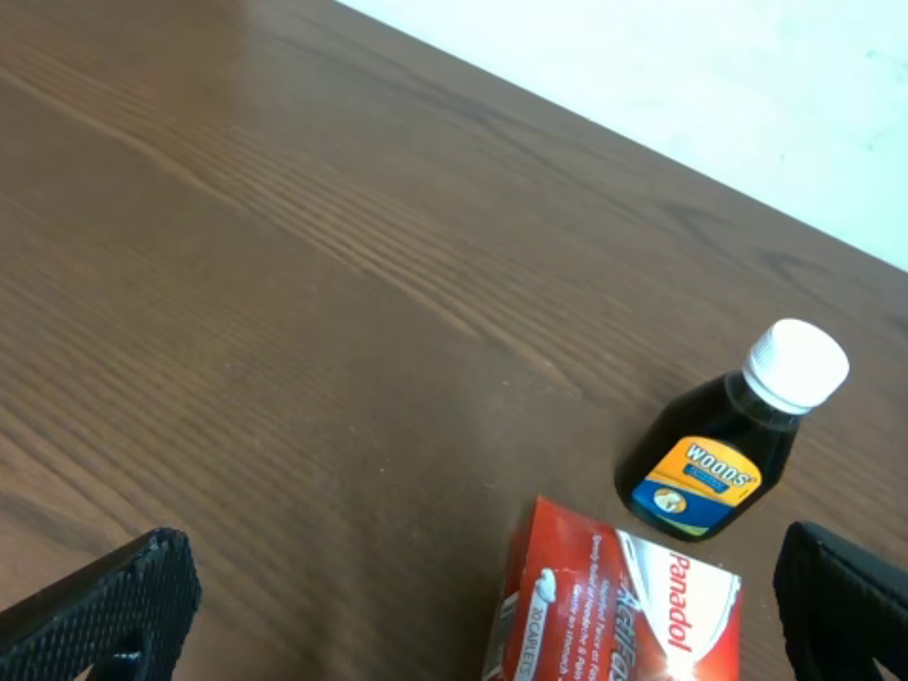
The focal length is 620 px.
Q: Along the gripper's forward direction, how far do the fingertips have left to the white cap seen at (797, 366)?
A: about 11.7 cm
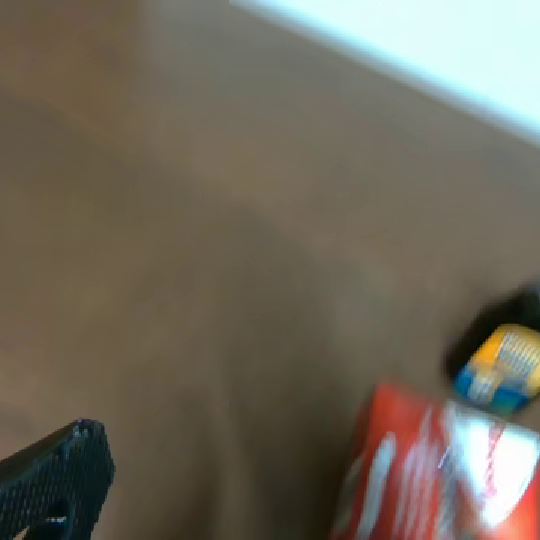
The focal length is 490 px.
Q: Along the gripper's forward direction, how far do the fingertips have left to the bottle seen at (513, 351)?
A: about 13.1 cm
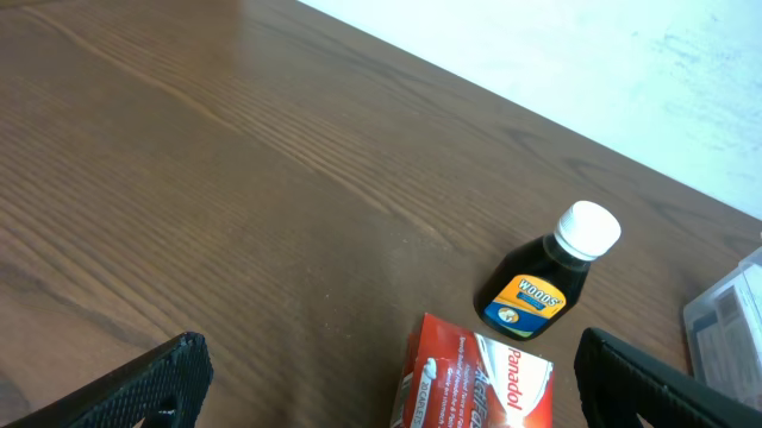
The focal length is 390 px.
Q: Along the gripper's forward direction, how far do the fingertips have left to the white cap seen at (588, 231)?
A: about 11.7 cm
